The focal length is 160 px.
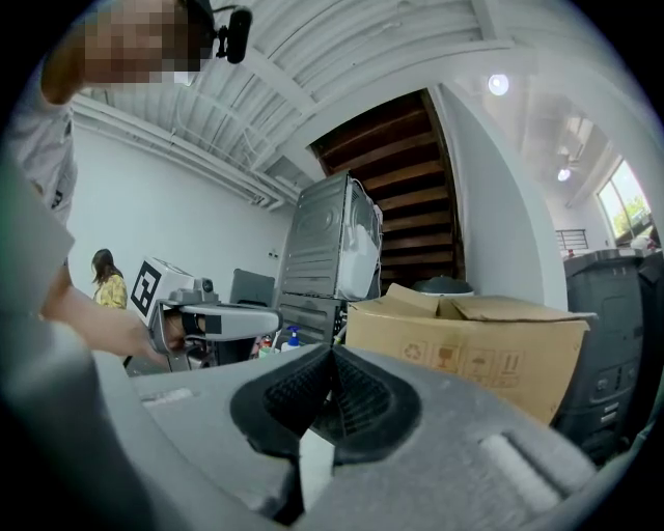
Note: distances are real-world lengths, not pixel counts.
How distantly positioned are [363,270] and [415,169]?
4.298ft

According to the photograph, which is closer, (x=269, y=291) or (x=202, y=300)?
(x=202, y=300)

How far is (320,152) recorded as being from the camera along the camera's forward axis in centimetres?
164.7

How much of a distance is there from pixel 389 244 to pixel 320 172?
4.472ft

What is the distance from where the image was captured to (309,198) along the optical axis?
1127 mm

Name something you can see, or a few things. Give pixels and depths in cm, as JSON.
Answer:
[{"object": "cardboard box", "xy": [467, 343], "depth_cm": 19.9}]

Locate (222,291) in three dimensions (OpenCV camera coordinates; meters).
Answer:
(-1.549, 0.401, 1.899)

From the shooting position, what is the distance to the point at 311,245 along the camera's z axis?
3.163 ft

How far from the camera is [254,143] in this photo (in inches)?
63.79

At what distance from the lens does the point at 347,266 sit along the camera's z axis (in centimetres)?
82.5

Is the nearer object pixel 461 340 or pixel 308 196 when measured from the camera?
pixel 461 340

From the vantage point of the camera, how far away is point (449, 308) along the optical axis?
64.2 cm

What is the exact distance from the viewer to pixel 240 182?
191.4cm

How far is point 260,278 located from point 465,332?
2.370m

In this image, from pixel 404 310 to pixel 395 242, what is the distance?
160.5cm

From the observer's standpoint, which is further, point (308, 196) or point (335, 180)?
point (308, 196)

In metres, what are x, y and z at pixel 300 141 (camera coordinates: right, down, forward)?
(-0.354, -1.306, 1.406)

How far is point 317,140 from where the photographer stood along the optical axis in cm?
160.8
